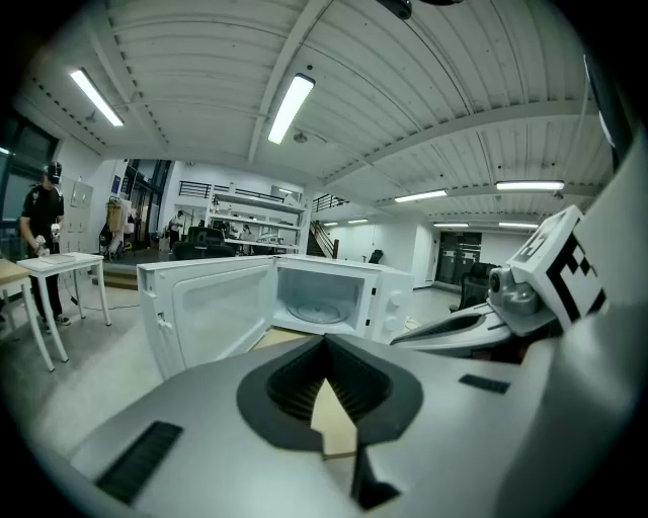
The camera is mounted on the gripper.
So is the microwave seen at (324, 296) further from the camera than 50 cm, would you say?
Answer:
yes
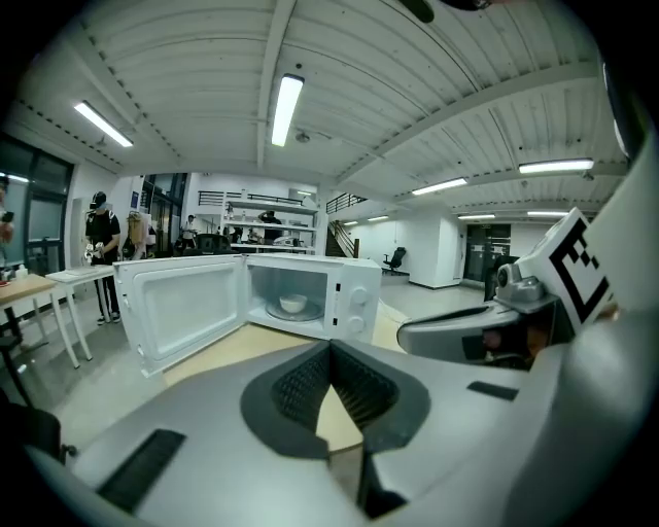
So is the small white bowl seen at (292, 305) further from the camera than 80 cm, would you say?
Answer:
no
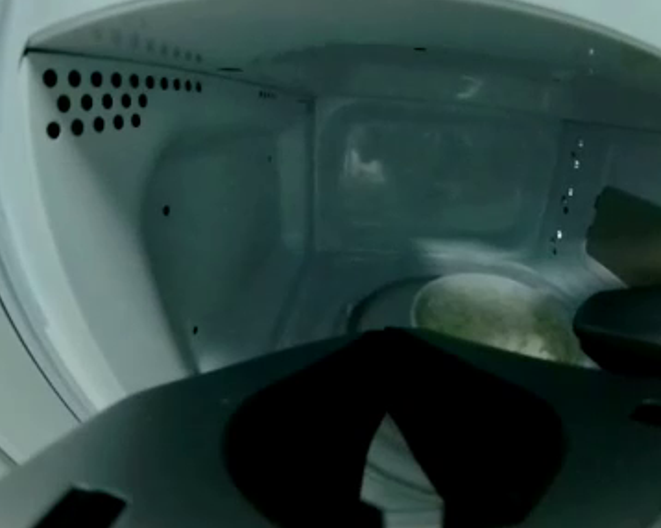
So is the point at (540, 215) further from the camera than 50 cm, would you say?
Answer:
no
